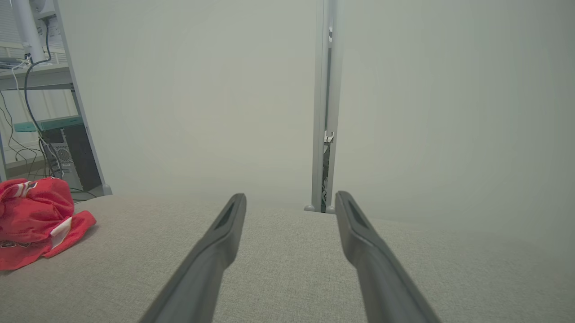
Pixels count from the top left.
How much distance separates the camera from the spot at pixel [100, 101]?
Looks like 84.1 centimeters.
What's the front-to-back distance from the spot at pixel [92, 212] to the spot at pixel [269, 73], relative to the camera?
About 18.8 centimeters further away.
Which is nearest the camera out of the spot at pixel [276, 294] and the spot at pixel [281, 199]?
The spot at pixel [276, 294] is closest.
